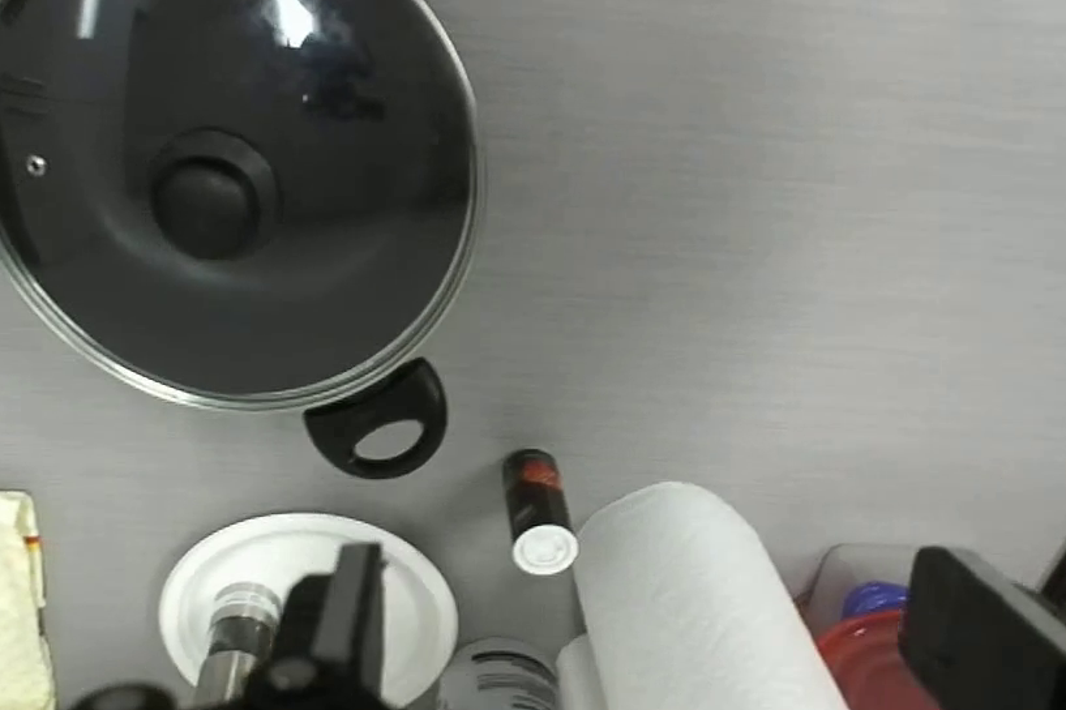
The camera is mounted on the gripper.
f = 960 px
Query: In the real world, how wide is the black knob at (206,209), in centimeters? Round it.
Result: 5 cm
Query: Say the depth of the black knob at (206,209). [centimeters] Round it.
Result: 41 cm
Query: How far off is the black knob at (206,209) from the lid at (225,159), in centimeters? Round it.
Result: 2 cm
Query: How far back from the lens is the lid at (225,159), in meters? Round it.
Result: 0.41 m
